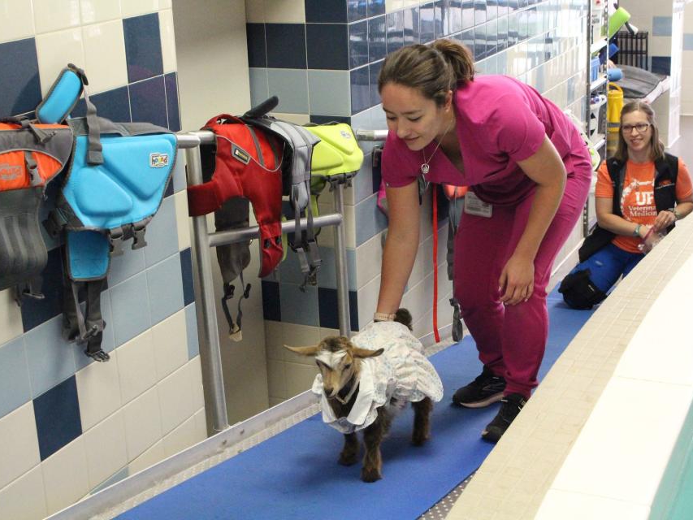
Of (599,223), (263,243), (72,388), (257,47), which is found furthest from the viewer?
(599,223)

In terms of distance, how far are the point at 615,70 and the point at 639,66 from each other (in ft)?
4.89

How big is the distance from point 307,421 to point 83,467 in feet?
2.75

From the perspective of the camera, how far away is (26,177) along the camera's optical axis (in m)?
2.06

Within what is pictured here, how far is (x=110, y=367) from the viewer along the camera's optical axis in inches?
102

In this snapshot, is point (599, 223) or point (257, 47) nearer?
point (257, 47)

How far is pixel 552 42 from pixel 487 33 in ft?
3.81

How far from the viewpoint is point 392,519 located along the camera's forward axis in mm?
2487

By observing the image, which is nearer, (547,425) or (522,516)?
(522,516)

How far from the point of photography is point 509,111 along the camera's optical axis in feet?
8.48

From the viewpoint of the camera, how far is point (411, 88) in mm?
2453

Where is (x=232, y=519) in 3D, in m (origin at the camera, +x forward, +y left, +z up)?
(2.50, 0.31, -0.70)

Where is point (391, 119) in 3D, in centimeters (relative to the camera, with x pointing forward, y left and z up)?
(253, -12, 38)

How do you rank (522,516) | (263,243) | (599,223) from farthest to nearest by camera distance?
(599,223) > (263,243) > (522,516)

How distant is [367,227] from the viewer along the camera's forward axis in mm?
3800

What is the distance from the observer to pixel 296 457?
288 cm

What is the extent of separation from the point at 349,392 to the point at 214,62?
5.11 ft

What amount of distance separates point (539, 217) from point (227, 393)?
1656 millimetres

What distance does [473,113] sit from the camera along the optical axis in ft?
8.52

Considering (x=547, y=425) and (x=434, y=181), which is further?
(x=434, y=181)

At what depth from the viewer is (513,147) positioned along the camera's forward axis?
2.62 metres

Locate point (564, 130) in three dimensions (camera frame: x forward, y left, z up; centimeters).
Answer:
(294, -69, 41)

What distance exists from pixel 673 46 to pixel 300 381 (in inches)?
233
